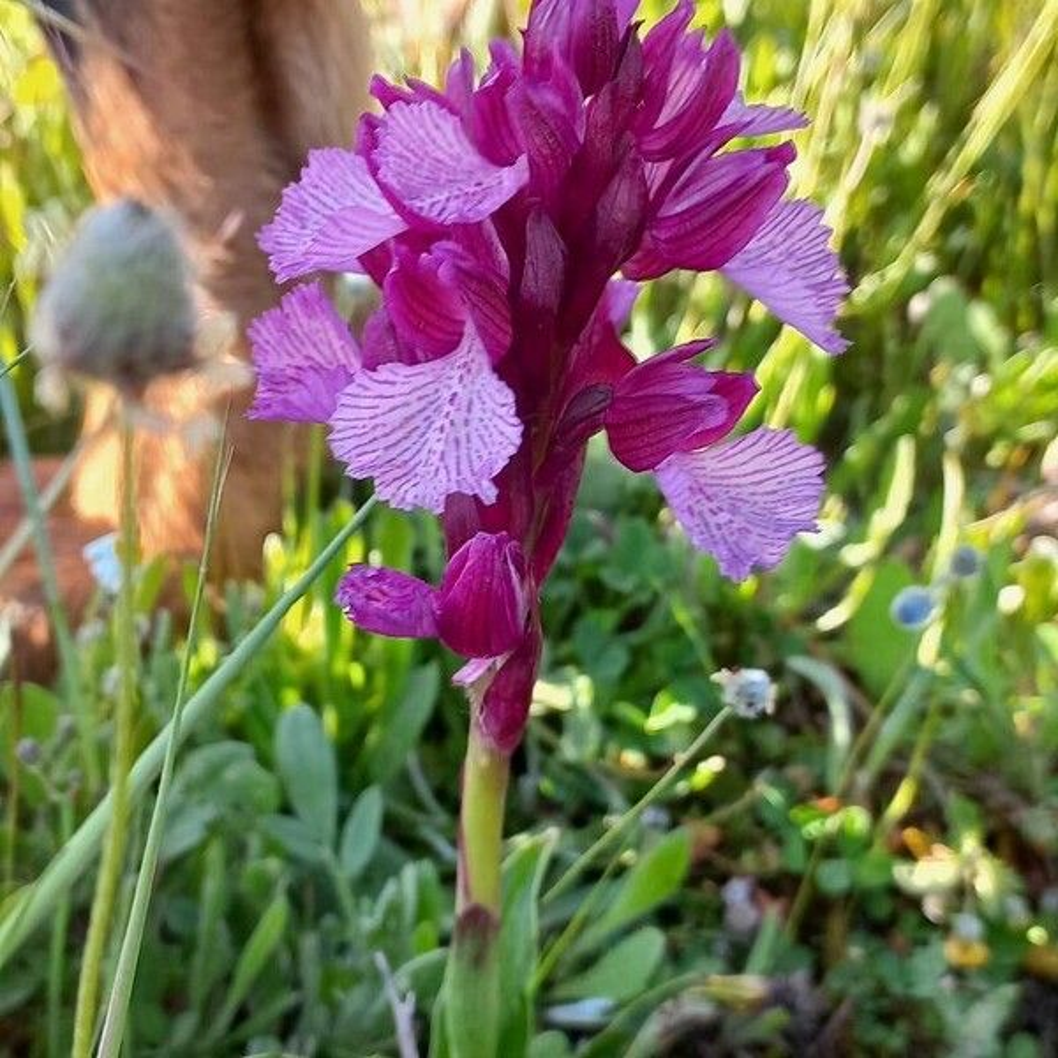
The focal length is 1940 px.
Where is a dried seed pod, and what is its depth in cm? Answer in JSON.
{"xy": [119, 300], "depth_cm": 16.7}
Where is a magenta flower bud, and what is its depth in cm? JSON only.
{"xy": [674, 408], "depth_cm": 18.8}
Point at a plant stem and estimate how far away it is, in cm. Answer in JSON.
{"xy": [482, 824], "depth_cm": 20.4}
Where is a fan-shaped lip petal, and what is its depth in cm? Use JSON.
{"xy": [429, 427], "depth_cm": 17.7}
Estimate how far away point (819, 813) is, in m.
0.31
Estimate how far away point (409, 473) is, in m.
0.18
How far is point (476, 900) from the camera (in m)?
0.21
